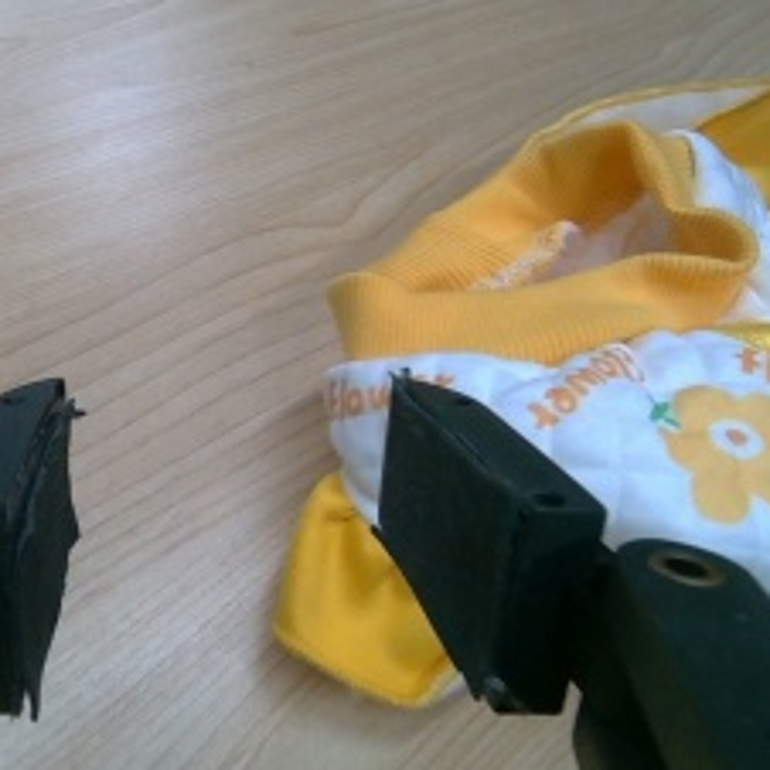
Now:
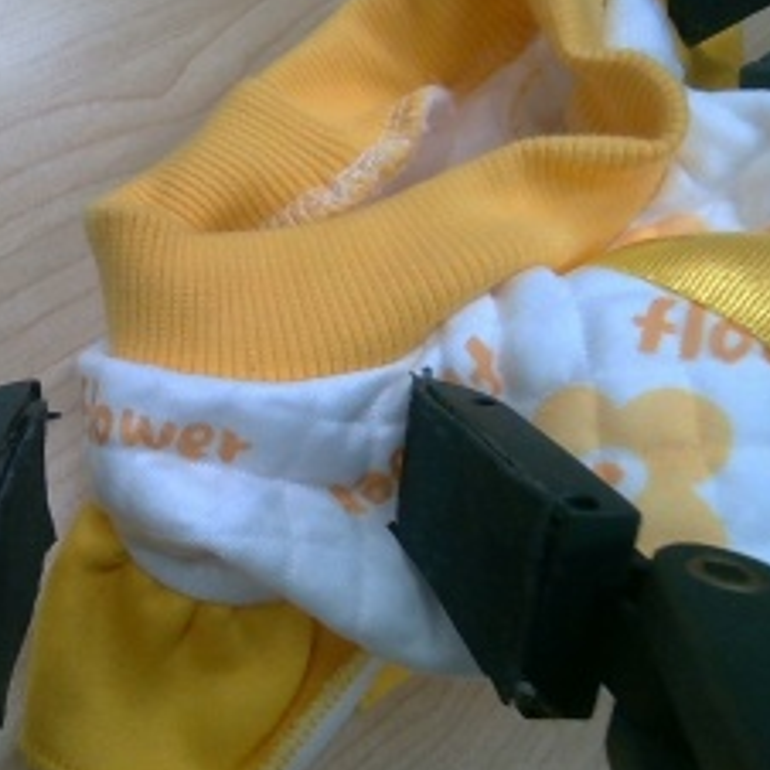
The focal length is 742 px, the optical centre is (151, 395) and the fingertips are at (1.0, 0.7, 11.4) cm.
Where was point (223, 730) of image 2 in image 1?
[417, 641]
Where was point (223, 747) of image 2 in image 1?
[417, 654]
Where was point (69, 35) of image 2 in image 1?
[272, 178]
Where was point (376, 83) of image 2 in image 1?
[525, 219]
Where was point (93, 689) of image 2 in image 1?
[328, 601]
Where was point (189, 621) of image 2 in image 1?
[395, 562]
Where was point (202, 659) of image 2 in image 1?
[399, 592]
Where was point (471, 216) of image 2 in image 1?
[605, 298]
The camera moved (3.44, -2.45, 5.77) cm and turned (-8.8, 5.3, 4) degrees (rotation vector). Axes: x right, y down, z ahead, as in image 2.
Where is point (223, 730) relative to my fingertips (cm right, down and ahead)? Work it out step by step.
Same point in image 1: (417, 641)
Lens distortion: small
Corrected for the turn = (417, 641) rotated by (8.8, -5.3, -4) degrees = (345, 499)
Parallax in y = 499 - 730 = -231 px
Pixels from centre = 499 - 395 = 104 px
Depth = (focal length * move down - pixels from centre * move ahead) / parallax = (742 * (-2.45) - 104 * 5.77) / (-231) = (-1817.9 - 600.08) / (-231) = -2417.98 / (-231) = 10.5 cm
Right of the camera = (x - centre x) * depth / focal length = (223 - 151) * 10.5 / 742 = 1.0 cm
Down from the camera = (y - centre y) * depth / focal length = (730 - 395) * 10.5 / 742 = 4.7 cm
From the fingertips = (right, down, depth) - fingertips = (1.0, 4.7, 10.5) - (1.0, 0.7, 11.4) = (0.0, 4.0, -0.9) cm
Between the fingers? no
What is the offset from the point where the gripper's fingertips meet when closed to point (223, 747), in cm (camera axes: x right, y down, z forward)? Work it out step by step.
Same point in image 1: (417, 654)
Lens distortion: small
Corrected for the turn = (417, 654) rotated by (8.8, -5.3, -4) degrees = (346, 511)
Parallax in y = 511 - 747 = -236 px
Pixels from centre = 511 - 395 = 116 px
Depth = (focal length * move down - pixels from centre * move ahead) / parallax = (742 * (-2.45) - 116 * 5.77) / (-236) = (-1817.9 - 669.32) / (-236) = -2487.22 / (-236) = 10.5 cm
Right of the camera = (x - centre x) * depth / focal length = (223 - 151) * 10.5 / 742 = 1.0 cm
Down from the camera = (y - centre y) * depth / focal length = (747 - 395) * 10.5 / 742 = 5.0 cm
From the fingertips = (right, down, depth) - fingertips = (1.0, 5.0, 10.5) - (1.0, 0.7, 11.4) = (0.0, 4.3, -0.9) cm
Between the fingers? no
